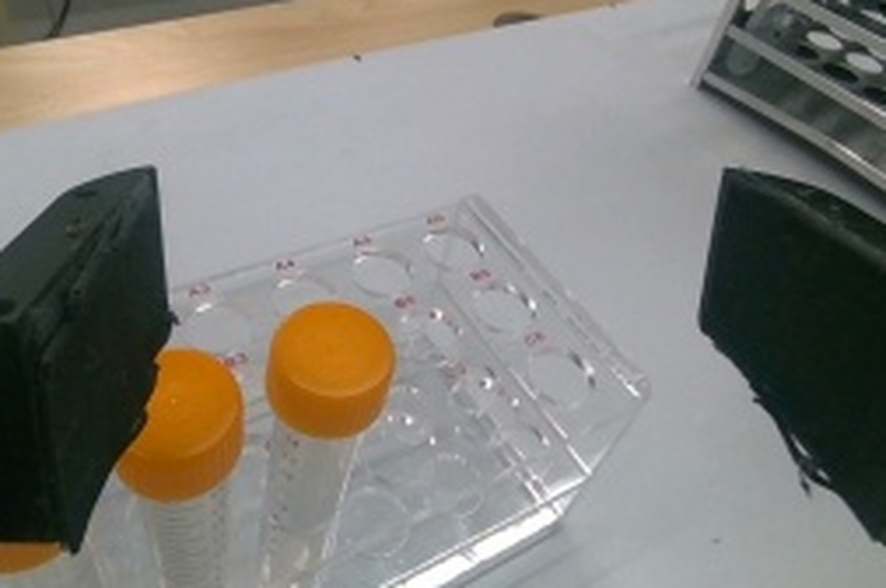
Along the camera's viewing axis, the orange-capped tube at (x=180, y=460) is 4 inches out.
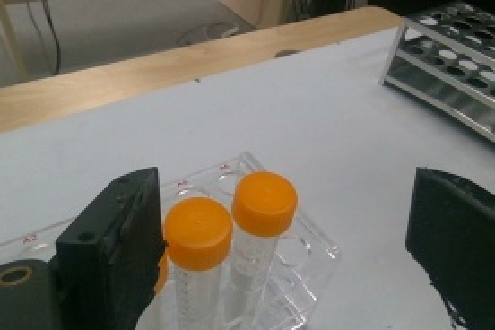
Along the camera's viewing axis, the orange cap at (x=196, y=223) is 5 inches out.
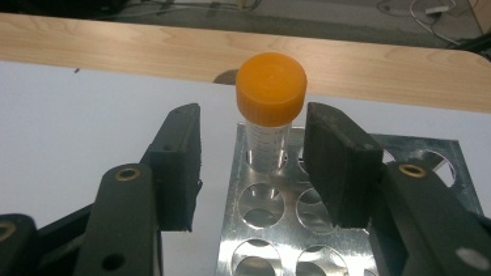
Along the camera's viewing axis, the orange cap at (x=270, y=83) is 3 inches out.
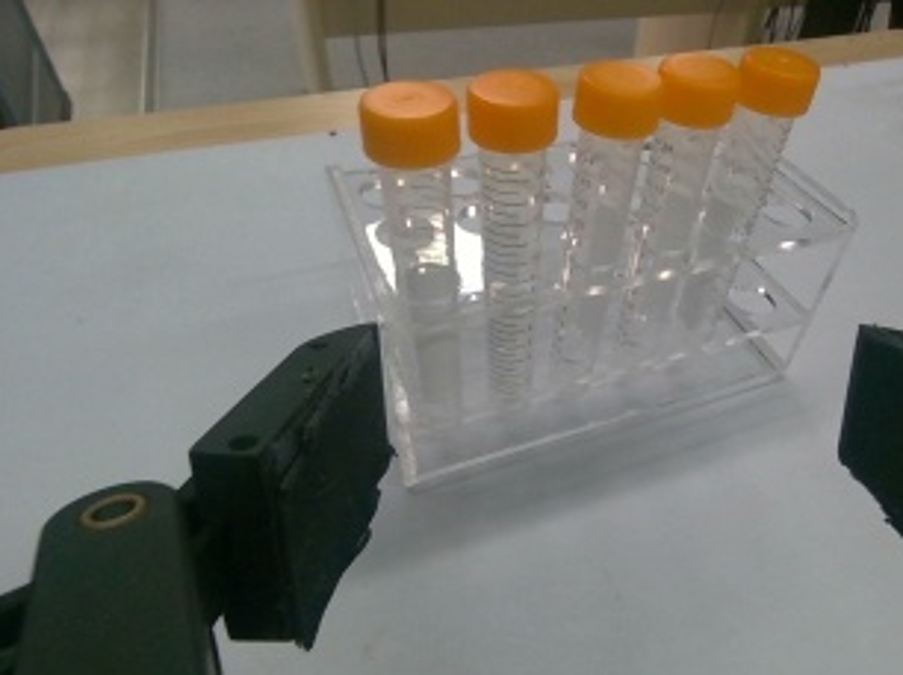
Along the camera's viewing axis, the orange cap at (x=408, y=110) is 5 inches out.
